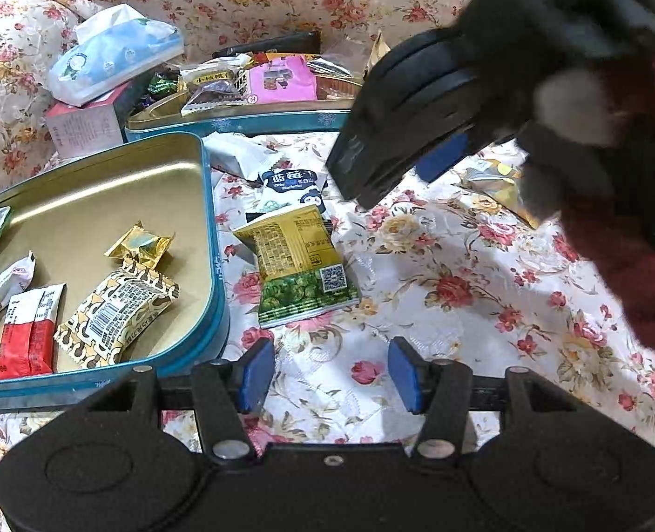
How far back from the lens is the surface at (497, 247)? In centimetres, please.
About 20.9 cm from the camera.

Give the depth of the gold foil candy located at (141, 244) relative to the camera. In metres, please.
It's roughly 0.188 m from the lens.

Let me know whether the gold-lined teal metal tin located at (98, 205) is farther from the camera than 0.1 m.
Yes

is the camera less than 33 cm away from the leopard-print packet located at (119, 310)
Yes

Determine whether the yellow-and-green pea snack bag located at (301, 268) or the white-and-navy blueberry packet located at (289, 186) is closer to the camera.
The closer one is the yellow-and-green pea snack bag.

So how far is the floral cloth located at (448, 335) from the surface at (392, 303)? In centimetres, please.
3.4 cm or so.

